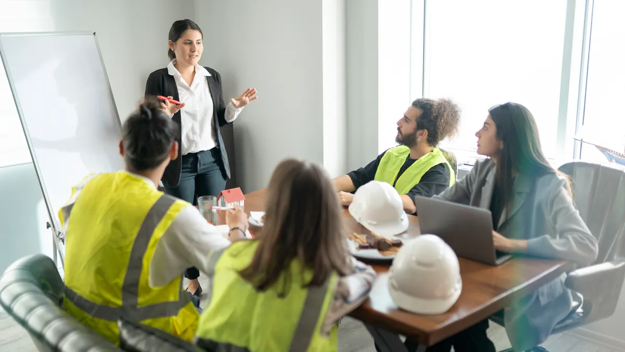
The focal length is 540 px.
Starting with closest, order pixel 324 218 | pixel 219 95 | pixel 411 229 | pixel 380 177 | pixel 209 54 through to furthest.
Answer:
1. pixel 324 218
2. pixel 411 229
3. pixel 380 177
4. pixel 219 95
5. pixel 209 54

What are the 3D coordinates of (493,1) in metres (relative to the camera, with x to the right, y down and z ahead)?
(1.07, -1.03, 3.21)

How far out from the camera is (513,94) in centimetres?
321

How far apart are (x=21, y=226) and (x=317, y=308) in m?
2.79

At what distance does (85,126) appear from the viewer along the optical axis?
2.98 m

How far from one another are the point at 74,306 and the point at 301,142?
2.28 metres

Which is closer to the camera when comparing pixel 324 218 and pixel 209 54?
pixel 324 218

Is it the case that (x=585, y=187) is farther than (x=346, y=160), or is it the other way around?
(x=346, y=160)

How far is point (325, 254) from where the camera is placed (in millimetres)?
1245

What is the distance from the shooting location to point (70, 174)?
113 inches

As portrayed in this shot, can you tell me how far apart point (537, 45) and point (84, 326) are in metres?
2.73

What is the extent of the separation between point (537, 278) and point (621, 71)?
5.69ft

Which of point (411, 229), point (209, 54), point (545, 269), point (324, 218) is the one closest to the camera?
point (324, 218)

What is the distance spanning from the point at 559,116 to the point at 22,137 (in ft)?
10.2

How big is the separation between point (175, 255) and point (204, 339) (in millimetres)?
268

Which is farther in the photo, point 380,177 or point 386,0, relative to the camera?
point 386,0

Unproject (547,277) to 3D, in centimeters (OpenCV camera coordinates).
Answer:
(69, 30, 159)

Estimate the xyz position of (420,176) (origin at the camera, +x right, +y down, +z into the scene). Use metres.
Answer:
(0.51, 0.00, 2.54)

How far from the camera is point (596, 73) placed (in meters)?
2.85

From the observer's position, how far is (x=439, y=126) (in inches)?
104

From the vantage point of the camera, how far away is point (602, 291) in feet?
6.12

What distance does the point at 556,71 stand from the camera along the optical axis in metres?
2.97

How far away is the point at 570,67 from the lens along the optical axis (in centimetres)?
285
